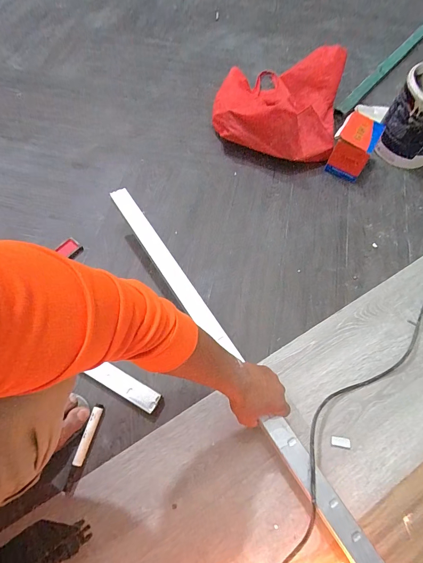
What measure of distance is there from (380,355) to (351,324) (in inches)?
3.24

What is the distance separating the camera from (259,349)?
25.96 inches

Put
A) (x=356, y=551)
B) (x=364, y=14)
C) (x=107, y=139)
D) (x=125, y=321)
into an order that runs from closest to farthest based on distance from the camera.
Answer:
1. (x=125, y=321)
2. (x=356, y=551)
3. (x=107, y=139)
4. (x=364, y=14)

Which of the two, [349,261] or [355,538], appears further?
[349,261]

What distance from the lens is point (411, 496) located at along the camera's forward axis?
54.7 cm

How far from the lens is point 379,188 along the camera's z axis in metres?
0.838

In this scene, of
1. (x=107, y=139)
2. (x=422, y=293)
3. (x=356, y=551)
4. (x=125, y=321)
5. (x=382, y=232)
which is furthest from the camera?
(x=107, y=139)

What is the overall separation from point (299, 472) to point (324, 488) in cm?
4.4

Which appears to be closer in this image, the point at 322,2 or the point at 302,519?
the point at 302,519

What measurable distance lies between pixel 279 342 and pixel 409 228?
1.516ft

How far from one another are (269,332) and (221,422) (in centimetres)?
20.6

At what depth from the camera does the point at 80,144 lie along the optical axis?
92.2 cm

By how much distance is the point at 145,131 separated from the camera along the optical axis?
36.70 inches

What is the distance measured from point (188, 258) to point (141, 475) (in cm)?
44.8

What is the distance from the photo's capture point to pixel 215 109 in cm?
91.1

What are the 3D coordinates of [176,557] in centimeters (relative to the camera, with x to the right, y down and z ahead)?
(-5.7, 44.4, 50.5)

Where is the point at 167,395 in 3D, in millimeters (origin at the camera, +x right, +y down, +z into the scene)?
(-87, 222, 615)

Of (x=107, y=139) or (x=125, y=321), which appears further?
(x=107, y=139)

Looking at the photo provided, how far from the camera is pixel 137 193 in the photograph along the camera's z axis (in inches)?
32.02

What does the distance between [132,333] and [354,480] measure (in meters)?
0.507

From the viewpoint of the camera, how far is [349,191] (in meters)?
0.838

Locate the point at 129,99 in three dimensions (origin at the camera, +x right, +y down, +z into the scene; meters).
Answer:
(-0.256, -0.569, 0.984)

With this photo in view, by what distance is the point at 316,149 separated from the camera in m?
0.846
